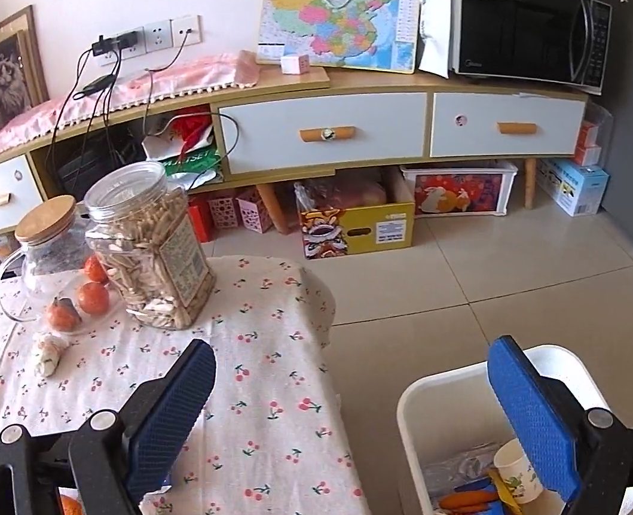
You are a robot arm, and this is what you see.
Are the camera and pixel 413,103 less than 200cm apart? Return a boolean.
True
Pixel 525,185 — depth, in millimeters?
975mm.
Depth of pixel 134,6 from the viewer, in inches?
30.8in.
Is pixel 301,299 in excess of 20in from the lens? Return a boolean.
False
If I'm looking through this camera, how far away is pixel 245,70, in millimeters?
787mm.
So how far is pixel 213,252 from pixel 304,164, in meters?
0.353m.
